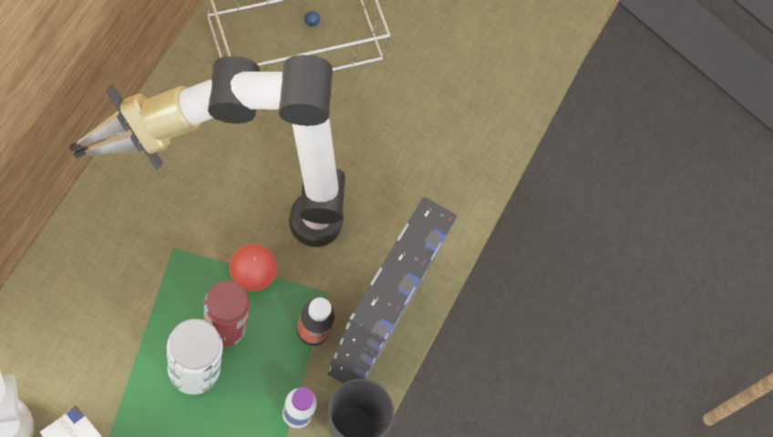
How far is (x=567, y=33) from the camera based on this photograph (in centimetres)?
219.8

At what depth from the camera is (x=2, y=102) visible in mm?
1978

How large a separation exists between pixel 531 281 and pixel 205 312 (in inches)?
53.65

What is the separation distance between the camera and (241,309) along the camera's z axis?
180.3 centimetres

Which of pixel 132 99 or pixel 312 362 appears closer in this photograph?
pixel 132 99

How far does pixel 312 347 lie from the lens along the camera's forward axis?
1938 millimetres

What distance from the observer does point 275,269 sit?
1930mm

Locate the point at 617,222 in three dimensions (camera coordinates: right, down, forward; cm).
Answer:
(54.8, 1.0, 313.9)

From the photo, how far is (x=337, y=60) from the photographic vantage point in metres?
2.117

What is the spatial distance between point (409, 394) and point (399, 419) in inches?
2.37

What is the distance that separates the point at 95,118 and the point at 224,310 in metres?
0.794

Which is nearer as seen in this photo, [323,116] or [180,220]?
[323,116]

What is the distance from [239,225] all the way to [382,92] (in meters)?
0.323

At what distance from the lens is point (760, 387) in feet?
8.850

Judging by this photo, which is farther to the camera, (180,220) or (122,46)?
(122,46)

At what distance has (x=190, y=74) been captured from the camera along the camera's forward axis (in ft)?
6.793

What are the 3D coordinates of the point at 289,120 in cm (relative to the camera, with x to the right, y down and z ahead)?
(-11.8, -11.9, 160.9)
